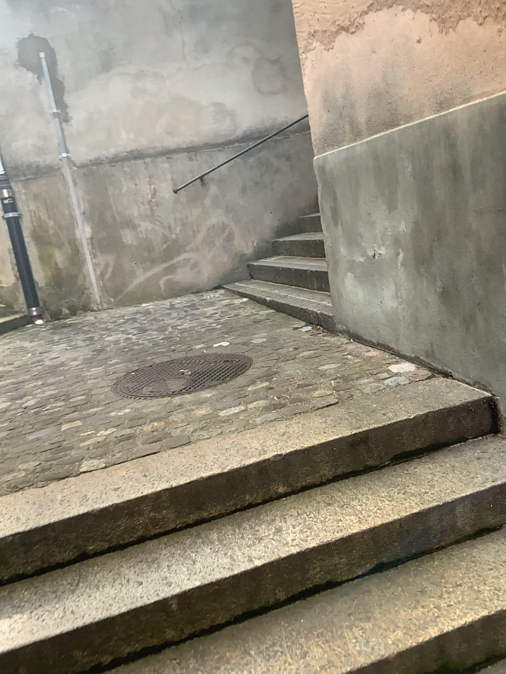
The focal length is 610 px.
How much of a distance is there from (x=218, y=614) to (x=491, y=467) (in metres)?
1.00

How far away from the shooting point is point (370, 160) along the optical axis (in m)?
2.71

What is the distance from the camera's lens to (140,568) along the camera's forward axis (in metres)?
1.78

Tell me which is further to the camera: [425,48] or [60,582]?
[425,48]

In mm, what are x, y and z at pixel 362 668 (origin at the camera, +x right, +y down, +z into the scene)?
(271, 825, 1524)

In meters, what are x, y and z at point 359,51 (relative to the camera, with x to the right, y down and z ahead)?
(0.45, -1.22, 2.60)

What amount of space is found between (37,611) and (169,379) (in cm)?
155

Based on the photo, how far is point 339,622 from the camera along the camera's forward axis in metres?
1.65

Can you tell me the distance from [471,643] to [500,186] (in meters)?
1.36

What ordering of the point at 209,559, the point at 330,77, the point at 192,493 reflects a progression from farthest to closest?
1. the point at 330,77
2. the point at 192,493
3. the point at 209,559

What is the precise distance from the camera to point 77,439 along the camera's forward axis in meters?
2.46

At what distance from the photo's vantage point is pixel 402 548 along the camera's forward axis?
73.5 inches

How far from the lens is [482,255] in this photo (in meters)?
2.12

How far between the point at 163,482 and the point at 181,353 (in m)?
1.69

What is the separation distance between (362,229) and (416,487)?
1.36 m

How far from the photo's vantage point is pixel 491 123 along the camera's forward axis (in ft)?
6.33

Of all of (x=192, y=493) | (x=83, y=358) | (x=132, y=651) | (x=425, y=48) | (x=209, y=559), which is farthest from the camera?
(x=83, y=358)

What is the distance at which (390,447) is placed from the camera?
7.10 feet

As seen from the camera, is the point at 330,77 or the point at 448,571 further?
the point at 330,77

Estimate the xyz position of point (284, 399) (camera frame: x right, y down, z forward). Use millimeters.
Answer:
(131, 257, 2540)

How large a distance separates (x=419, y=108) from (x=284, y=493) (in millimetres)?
1493

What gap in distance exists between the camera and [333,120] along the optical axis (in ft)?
9.55
